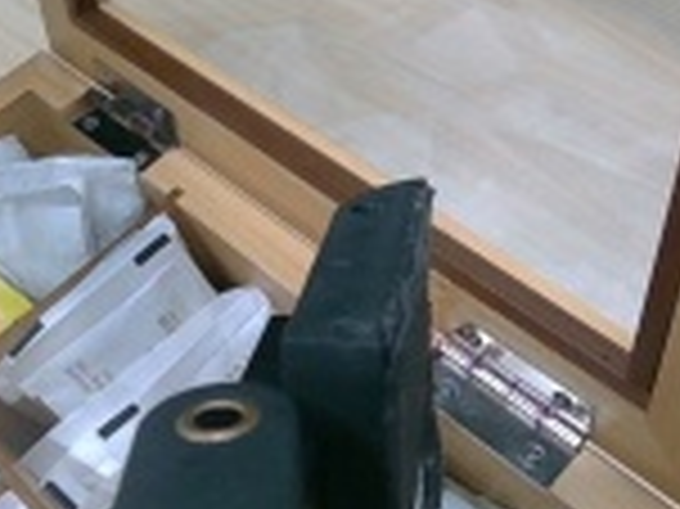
| the tea bags seen at (20, 218) range from camera (centimeters) | 26.8 |
| Euclidean distance the tea bags seen at (20, 218) to pixel (92, 326) (centimeters) | 4.1 |
| closer to viewer pixel (276, 164) vs pixel (74, 24) | pixel (276, 164) |
| pixel (74, 24) ↔ pixel (560, 317) distance (centimeters) | 16.7 |
| depth of pixel (394, 398) (centimeters) | 7.5 |
